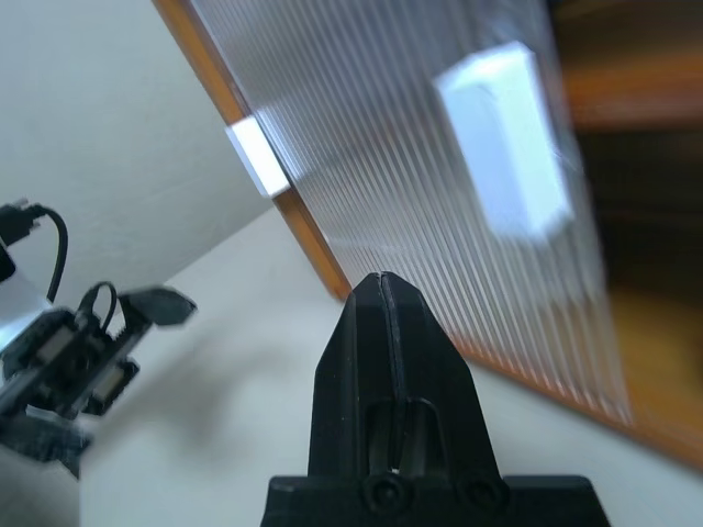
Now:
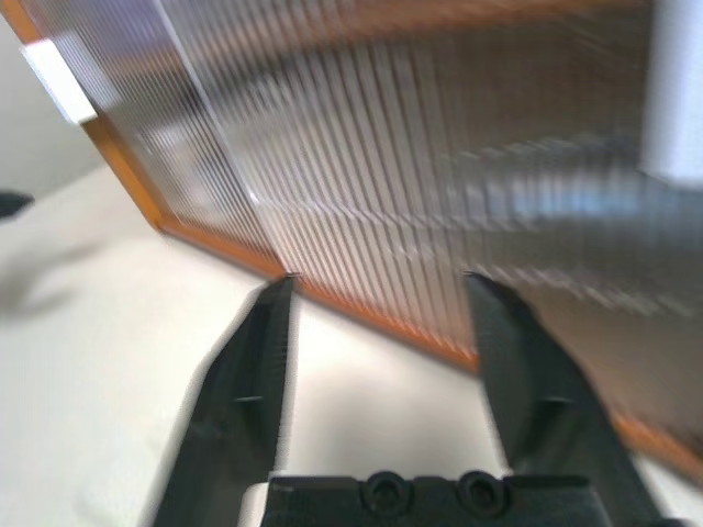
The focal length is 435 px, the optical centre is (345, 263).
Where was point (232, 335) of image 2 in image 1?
on the gripper
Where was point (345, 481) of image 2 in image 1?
on the gripper
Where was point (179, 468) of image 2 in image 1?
on the gripper
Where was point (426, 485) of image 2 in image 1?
on the gripper
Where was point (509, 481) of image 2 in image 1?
on the gripper
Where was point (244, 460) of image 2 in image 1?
on the gripper
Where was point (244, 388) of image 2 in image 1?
on the gripper
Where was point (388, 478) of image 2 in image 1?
on the gripper
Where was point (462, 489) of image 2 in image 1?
on the gripper
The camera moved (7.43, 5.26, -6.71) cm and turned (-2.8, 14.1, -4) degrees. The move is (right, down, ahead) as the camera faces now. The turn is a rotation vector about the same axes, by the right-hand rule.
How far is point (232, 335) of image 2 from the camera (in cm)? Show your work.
Same point in image 1: it moves with the camera, so can't triangulate
Depth ≈ 8.6 cm
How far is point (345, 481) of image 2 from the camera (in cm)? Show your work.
Same point in image 1: it moves with the camera, so can't triangulate
Depth ≈ 6.5 cm
